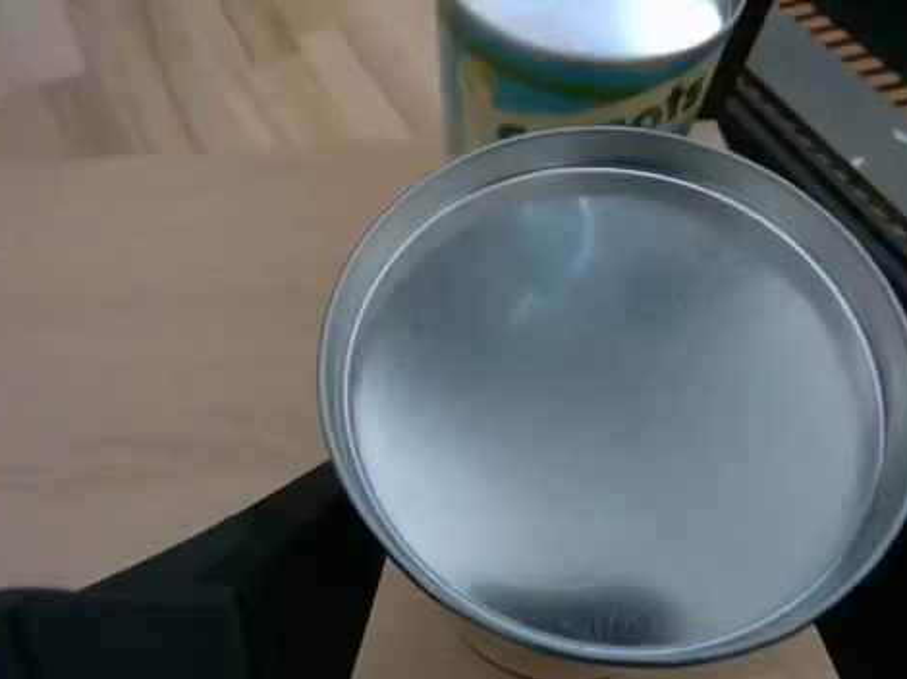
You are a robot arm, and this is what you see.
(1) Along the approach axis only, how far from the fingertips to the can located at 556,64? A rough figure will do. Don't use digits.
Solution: four centimetres
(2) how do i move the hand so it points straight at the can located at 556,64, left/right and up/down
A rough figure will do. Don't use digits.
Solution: left one centimetre, then up seven centimetres
